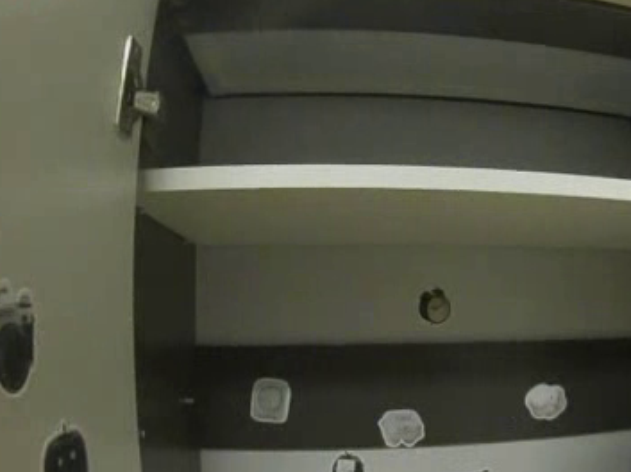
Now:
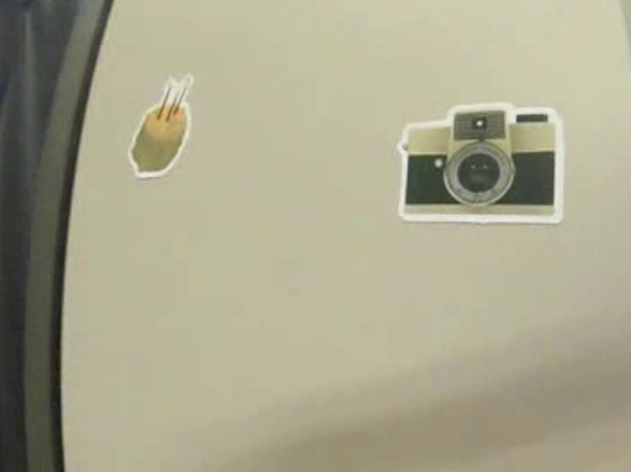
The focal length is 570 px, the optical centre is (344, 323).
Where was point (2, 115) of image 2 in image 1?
out of view
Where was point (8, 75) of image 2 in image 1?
out of view
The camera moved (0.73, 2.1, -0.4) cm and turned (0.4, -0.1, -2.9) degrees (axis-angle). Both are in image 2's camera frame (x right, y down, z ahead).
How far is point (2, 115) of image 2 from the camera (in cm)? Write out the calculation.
Match in image 1: out of view, so can't triangulate
Estimated depth ~ 71.8 cm
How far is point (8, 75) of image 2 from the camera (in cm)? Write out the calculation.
Match in image 1: out of view, so can't triangulate
Estimated depth ~ 71.3 cm
